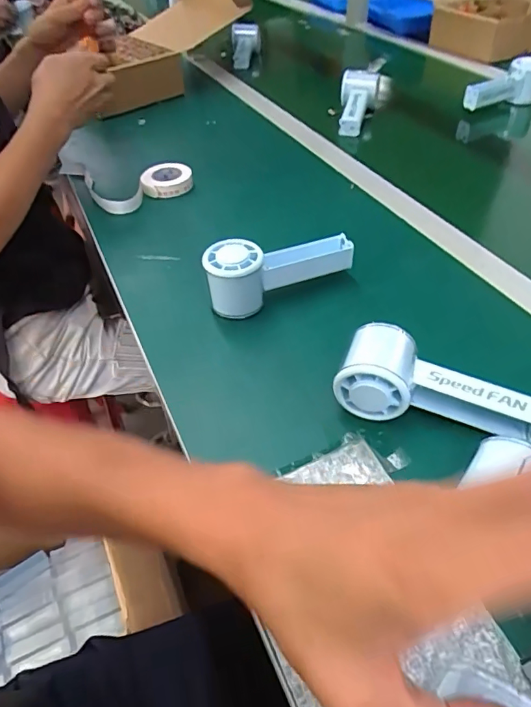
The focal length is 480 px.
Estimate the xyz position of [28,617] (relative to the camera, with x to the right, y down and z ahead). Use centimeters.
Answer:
(-42.7, 47.6, 87.2)

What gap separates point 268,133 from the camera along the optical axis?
75.8 centimetres

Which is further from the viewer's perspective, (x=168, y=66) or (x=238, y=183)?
(x=168, y=66)

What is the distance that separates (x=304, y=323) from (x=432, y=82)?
2.890 feet

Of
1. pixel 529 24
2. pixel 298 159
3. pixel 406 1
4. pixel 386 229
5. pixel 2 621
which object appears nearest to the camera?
pixel 386 229

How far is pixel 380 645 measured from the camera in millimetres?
159

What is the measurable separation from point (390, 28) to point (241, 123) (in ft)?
2.575

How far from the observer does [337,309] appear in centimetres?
51.2

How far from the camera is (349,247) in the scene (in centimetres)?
49.5

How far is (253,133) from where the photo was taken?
2.498ft

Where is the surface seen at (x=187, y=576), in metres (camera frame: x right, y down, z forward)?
(-0.140, 0.404, 0.876)

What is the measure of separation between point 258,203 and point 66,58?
30.1 centimetres

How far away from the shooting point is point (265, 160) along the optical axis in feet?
2.435

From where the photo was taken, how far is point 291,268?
1.571ft

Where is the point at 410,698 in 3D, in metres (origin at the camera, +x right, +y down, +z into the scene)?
(0.048, 0.115, 0.161)

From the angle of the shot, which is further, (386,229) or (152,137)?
(152,137)

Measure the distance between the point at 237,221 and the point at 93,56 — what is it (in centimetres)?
28.9

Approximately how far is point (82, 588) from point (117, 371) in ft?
1.467

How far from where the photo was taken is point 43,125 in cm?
61.2

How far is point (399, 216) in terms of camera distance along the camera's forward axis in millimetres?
575

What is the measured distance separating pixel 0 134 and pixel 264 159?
358mm

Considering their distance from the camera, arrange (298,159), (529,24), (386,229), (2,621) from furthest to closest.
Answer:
(529,24)
(2,621)
(298,159)
(386,229)

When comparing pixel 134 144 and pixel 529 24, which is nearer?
pixel 134 144
